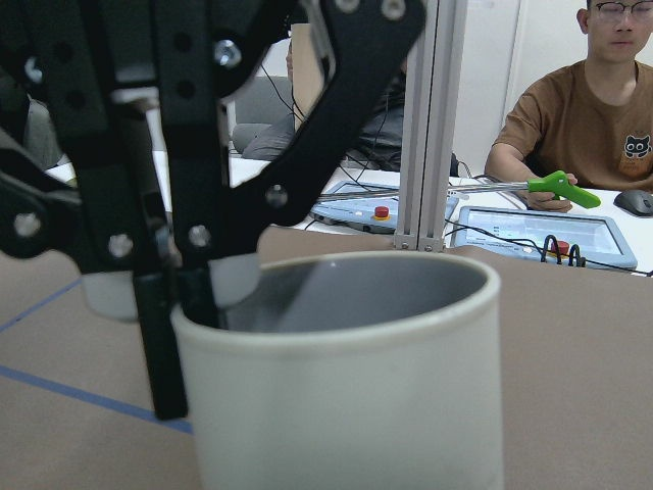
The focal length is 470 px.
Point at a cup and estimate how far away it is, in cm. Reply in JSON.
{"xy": [347, 407], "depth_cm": 10.9}
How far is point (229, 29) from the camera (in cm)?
11.2
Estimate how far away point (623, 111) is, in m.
1.287
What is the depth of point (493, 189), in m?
1.017
